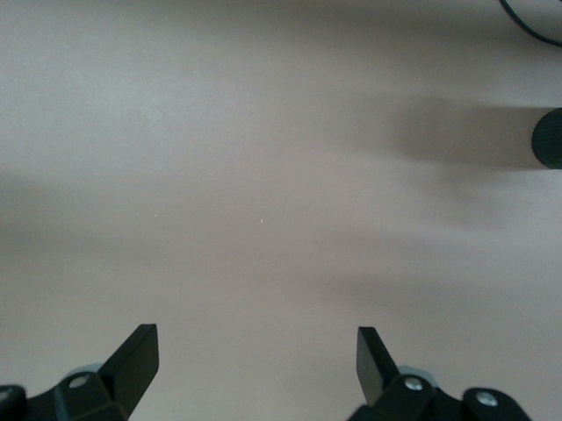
The camera's distance to point (443, 88) comes out to 525 millimeters.
The distance between the lens and point (387, 216) is 554 millimeters.
The Euclidean distance from point (47, 277) to point (373, 158) measures 583 millimeters.
A straight line from point (387, 216) to point (185, 108) would be 367 millimeters long.
From the viewpoint of this photo, point (207, 253) is 567 millimeters away.
In the real scene, point (443, 88) and point (207, 253) are separated by 459 millimeters, point to point.
